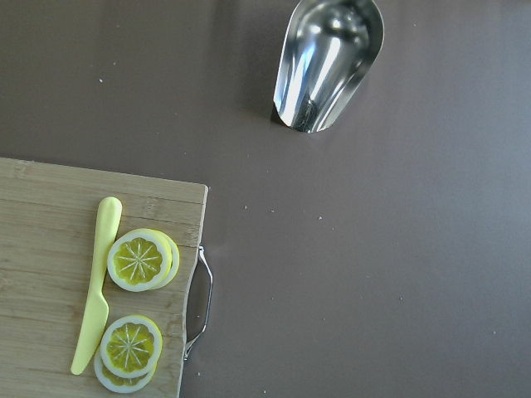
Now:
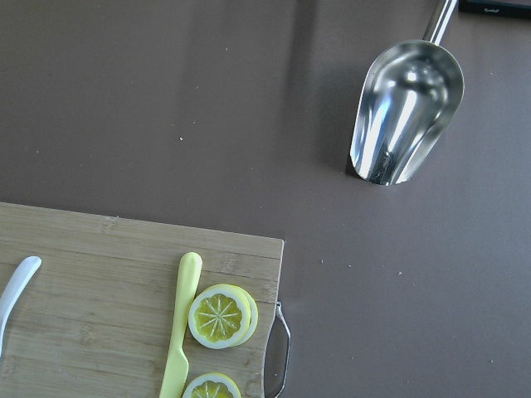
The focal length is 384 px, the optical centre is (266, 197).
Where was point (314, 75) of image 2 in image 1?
[241, 18]
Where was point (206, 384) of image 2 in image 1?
[126, 326]
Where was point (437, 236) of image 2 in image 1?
[356, 183]
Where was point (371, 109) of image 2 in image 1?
[294, 55]
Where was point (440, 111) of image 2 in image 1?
[362, 59]
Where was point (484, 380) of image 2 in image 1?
[392, 315]
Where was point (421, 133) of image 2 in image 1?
[342, 80]
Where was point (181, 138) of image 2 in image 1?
[100, 80]
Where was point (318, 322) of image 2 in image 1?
[240, 266]
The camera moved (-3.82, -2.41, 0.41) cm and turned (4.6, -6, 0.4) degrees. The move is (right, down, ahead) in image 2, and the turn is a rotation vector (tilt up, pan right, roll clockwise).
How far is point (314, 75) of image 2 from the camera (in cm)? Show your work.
Same point in image 1: (241, 18)
Lens distortion: small
Without the rotation = (241, 18) rotated by (-4.6, 6, -0.4) degrees = (280, 55)
Parallax in x = 280 - 314 = -34 px
Pixels from centre = 280 - 266 = 14 px
Depth = (focal length × move right - pixels from centre × move ahead) / parallax = (384 × (-3.82) - 14 × 0.41) / (-34) = (-1466.88 - 5.74) / (-34) = -1472.62 / (-34) = 43.3 cm
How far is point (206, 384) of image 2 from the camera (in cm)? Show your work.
Same point in image 1: (126, 326)
Lens distortion: small
Without the rotation = (126, 326) rotated by (-4.6, 6, -0.4) degrees = (168, 357)
Parallax in x = 168 - 206 = -38 px
Pixels from centre = 168 - 266 = -98 px
Depth = (focal length × move right - pixels from centre × move ahead) / parallax = (384 × (-3.82) - (-98) × 0.41) / (-38) = (-1466.88 - (-40.18)) / (-38) = -1426.7 / (-38) = 37.5 cm
